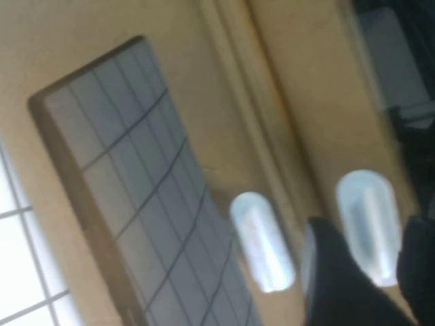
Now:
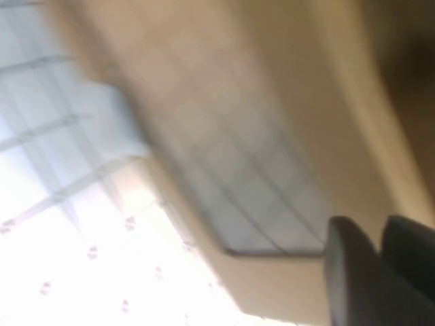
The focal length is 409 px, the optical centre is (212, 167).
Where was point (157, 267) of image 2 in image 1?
out of view
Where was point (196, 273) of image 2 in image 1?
out of view
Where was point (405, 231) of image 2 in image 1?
on the gripper
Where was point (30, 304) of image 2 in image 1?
out of view
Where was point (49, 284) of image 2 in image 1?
out of view
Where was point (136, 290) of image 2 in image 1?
out of view
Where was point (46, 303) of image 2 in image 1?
out of view
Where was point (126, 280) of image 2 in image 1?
out of view
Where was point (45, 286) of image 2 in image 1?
out of view
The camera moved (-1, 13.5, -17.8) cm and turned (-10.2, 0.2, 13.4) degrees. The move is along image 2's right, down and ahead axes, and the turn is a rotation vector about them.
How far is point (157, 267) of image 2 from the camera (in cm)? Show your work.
In image 1: out of view, so can't triangulate
Depth ≈ 34.9 cm
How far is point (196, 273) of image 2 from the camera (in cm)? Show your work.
In image 1: out of view, so can't triangulate
Depth ≈ 37.9 cm
